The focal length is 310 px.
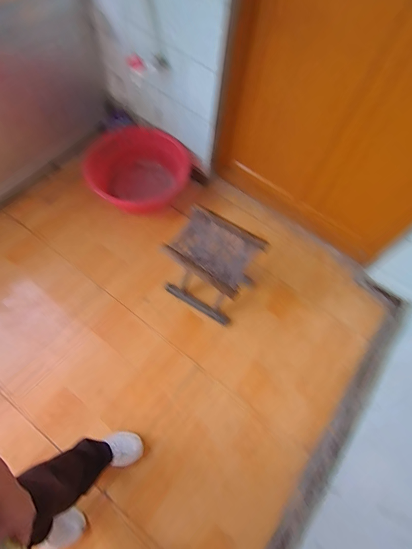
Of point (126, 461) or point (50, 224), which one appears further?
point (50, 224)

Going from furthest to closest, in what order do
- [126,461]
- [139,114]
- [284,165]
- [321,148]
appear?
[139,114] > [284,165] > [321,148] > [126,461]

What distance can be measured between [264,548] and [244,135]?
1451 millimetres

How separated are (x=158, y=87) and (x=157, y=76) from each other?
2.37 inches

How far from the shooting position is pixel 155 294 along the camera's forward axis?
1.304 m

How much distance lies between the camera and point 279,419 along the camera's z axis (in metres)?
1.072

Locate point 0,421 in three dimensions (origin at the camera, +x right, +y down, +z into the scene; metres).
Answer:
(-0.678, 0.484, 1.033)

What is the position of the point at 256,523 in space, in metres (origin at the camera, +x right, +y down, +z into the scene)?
(0.153, 0.761, 0.960)

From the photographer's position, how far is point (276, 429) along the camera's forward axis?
3.482ft

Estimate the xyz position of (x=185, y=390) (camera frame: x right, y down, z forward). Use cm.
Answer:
(-7.2, 41.3, 112.0)

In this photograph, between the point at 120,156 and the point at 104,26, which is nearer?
the point at 104,26

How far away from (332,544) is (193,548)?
1.306ft

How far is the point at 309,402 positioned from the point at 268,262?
23.13 inches

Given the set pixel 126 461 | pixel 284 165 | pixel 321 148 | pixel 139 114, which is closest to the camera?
pixel 126 461

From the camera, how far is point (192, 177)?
1.362m

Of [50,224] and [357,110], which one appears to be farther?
[50,224]

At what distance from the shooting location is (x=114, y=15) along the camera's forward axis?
3.849 ft

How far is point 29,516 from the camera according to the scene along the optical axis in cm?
42.7

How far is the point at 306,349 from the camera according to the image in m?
1.236

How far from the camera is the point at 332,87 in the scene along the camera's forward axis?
102.5 cm

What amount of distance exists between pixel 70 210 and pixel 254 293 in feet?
2.917

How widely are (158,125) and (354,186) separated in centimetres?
93.4

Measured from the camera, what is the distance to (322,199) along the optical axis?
1.323 m
